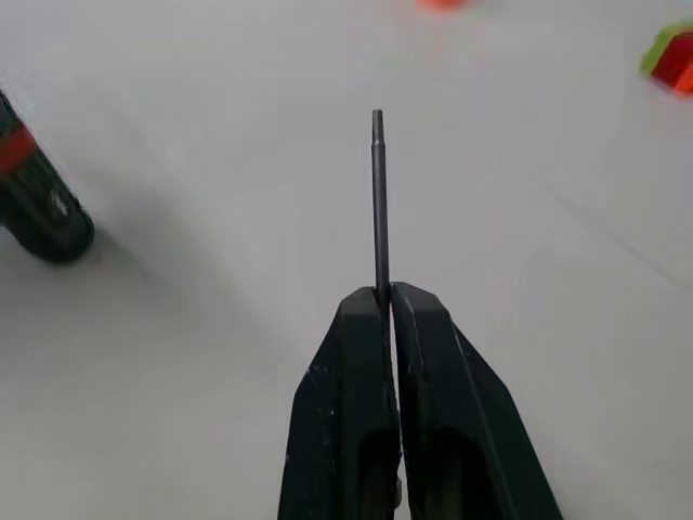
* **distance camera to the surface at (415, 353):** 7.0 centimetres
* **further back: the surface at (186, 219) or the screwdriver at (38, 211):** the surface at (186, 219)
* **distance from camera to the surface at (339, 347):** 7.1 centimetres
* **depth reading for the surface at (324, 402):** 6.4 centimetres
